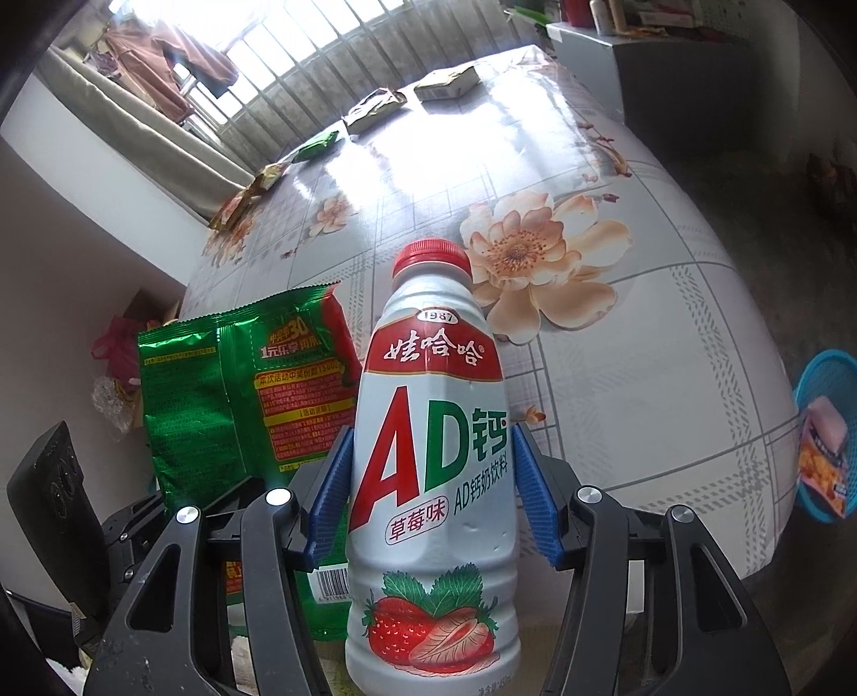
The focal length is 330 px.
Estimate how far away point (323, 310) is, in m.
0.179
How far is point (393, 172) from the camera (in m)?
0.288
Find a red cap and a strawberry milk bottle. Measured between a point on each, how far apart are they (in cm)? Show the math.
Red cap: pixel (423, 250), depth ~ 15.0 cm
Strawberry milk bottle: pixel (433, 532), depth ~ 8.3 cm
Offset across the image ~ 9.9 cm
Depth offset = 15.0 - 8.3 = 6.7 cm
Distance = sqrt(offset across the image**2 + depth offset**2) = sqrt(9.9**2 + 6.7**2) = 12.0 cm
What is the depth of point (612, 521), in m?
0.065
